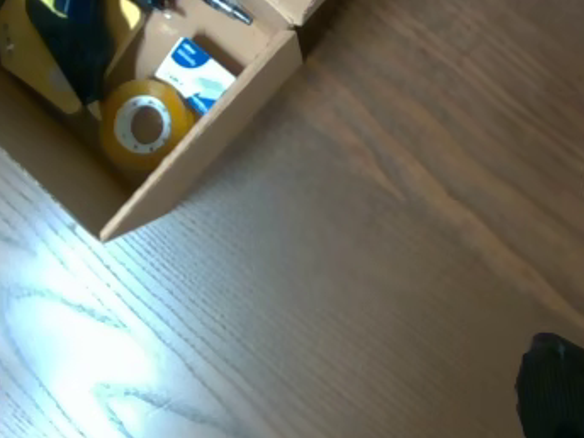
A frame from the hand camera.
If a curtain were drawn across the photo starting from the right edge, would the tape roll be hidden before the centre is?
no
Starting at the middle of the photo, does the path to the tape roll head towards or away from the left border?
towards
